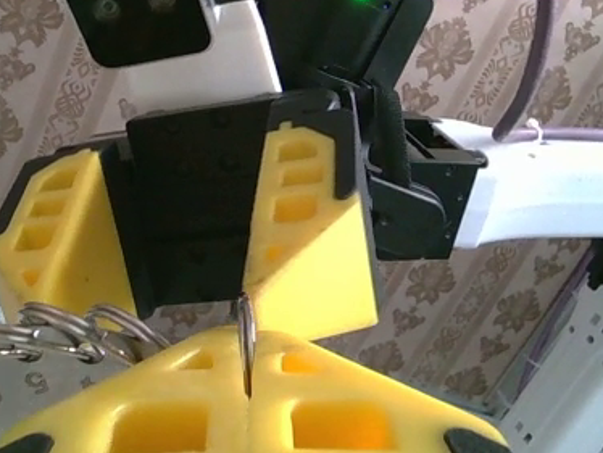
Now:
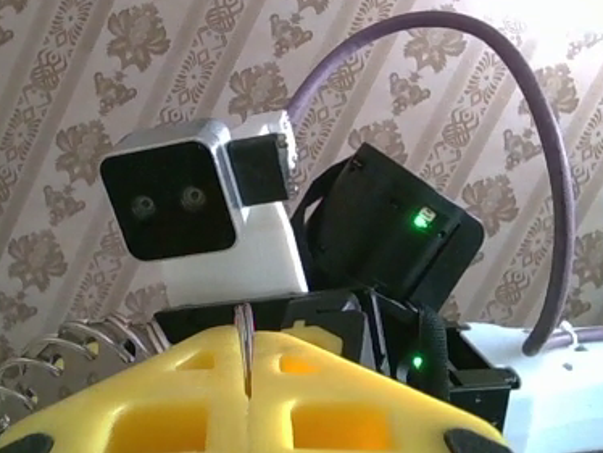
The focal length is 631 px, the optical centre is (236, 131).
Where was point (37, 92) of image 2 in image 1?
out of view
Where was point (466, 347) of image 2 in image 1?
moved
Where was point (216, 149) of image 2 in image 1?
moved
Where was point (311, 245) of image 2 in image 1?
moved
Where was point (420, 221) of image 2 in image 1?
moved
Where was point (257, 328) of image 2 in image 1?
moved
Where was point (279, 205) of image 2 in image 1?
moved
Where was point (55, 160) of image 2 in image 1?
out of view
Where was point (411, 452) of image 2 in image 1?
on the gripper
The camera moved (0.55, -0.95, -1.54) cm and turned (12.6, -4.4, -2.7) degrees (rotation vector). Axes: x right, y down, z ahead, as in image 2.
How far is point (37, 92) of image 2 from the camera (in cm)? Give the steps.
In image 1: out of view, so can't triangulate
Depth by eye ≈ 66.4 cm
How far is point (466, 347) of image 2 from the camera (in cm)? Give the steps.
In image 1: it moved, so can't triangulate
Depth by eye ≈ 31.5 cm
